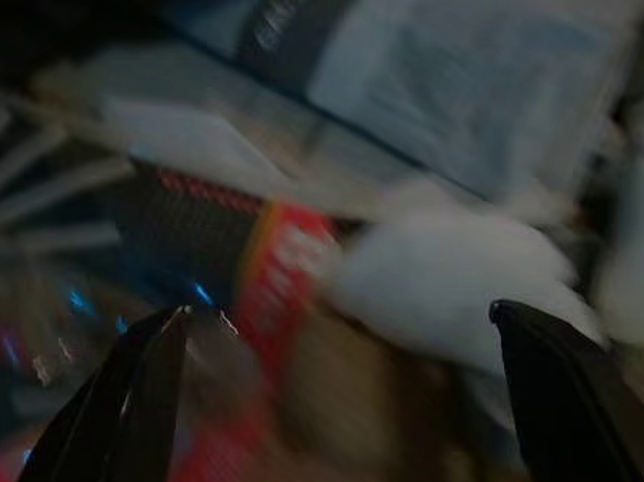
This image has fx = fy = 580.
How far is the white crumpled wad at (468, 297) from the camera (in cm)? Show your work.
Real size ≈ 3.3 cm
Edge pixels: (446, 359), (499, 217)
Apparent size = √((499 - 446)² + (359 - 217)²) = 152 px
Distance = focal length · real size / apparent size = 580 · 3.3 / 152 = 12.6 cm
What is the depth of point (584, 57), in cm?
13.4
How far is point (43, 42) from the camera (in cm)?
18.3
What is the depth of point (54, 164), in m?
0.134
